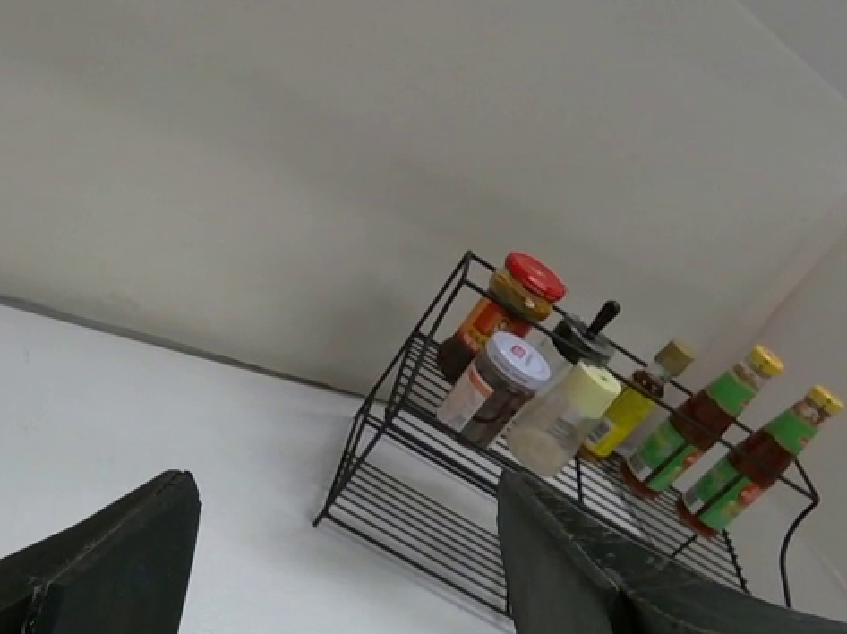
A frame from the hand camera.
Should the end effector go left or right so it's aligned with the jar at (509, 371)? right
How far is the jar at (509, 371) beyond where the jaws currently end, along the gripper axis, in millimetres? 305
